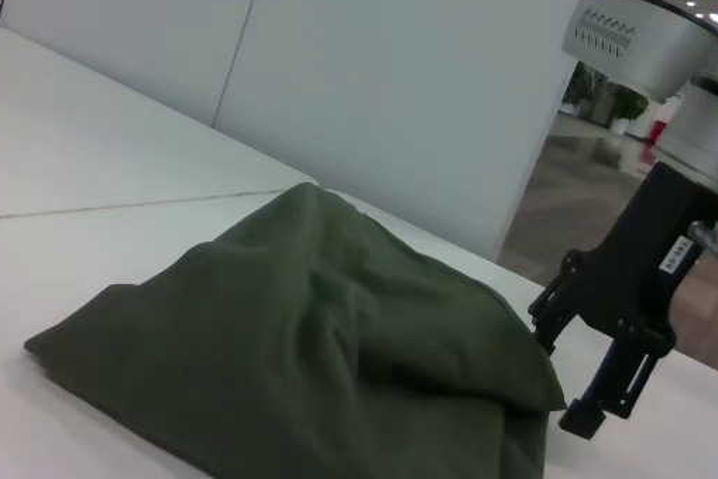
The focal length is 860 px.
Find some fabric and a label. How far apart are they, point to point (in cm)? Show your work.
Fabric: pixel (303, 348), depth ≈ 41.8 cm
Label: pixel (683, 246), depth ≈ 48.1 cm
Offset in the image plane ≈ 21.5 cm
Depth offset = 48.1 − 41.8 = 6.3 cm
Straight-line distance = √(offset in the image plane² + depth offset²) = √(21.5² + 6.3²) = 22.4 cm
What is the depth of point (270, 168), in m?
0.964
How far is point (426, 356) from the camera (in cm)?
45.4
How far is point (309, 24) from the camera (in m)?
1.022
